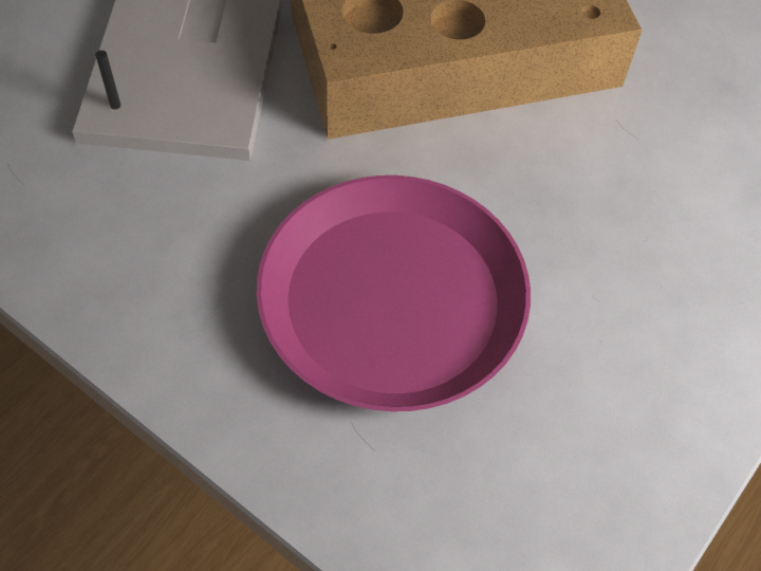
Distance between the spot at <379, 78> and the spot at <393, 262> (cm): 12.0
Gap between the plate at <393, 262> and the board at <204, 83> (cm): 6.1
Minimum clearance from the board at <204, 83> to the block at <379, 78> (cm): 0.8
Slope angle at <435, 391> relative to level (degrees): 42
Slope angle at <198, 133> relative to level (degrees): 0
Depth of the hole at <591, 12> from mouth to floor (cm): 0.5
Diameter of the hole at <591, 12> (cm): 1.3
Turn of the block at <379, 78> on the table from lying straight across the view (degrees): 14
